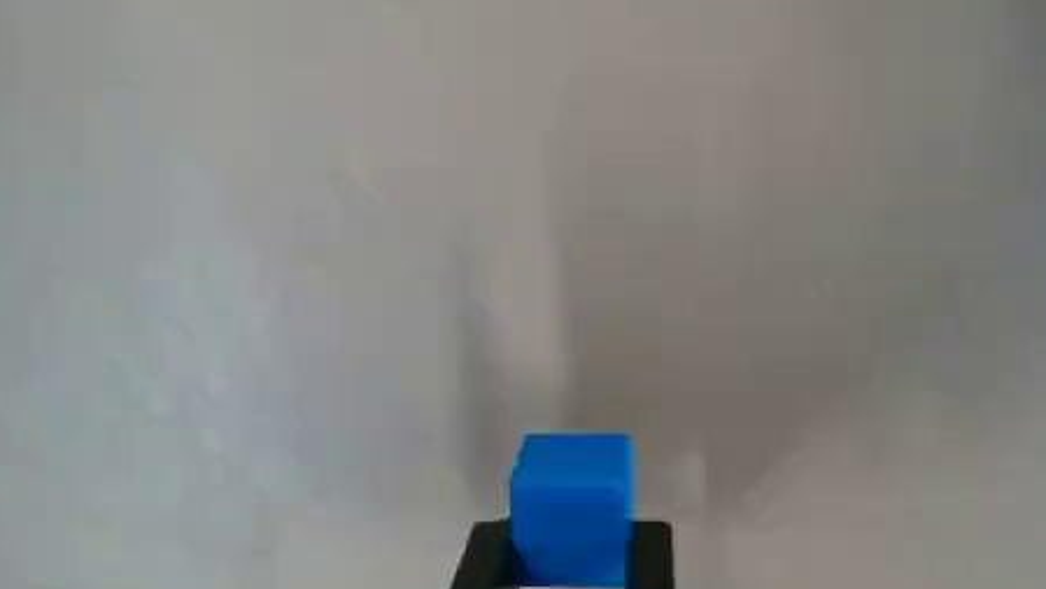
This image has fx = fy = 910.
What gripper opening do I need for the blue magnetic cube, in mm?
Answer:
19 millimetres
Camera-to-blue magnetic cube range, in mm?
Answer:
142 millimetres
